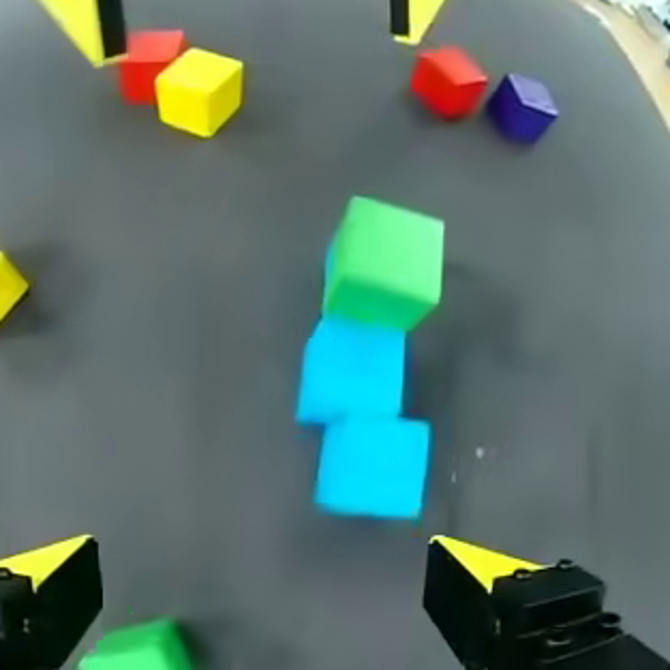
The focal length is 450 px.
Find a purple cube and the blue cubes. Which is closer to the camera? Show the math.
Purple cube: pixel (523, 103), depth ≈ 19.6 cm
Blue cubes: pixel (375, 467), depth ≈ 13.9 cm
Comparison: 13.9 < 19.6
Closer to the camera: blue cubes
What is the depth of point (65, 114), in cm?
19.4
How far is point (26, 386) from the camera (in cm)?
16.1
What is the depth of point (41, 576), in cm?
7.3
